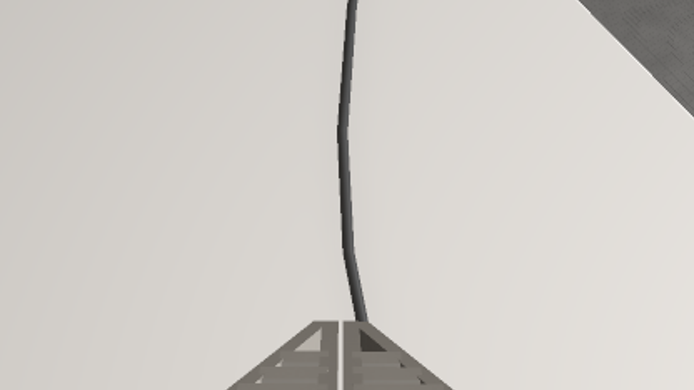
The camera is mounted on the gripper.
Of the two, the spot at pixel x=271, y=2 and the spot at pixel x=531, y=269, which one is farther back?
the spot at pixel x=271, y=2
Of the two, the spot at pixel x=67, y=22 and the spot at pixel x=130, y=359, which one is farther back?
the spot at pixel x=67, y=22
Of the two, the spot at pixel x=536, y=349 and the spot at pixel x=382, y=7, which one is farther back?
the spot at pixel x=382, y=7
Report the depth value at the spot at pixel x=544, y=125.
231 millimeters
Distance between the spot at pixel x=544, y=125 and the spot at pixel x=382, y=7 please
80 millimeters
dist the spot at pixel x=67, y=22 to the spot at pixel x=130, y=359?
140 millimeters
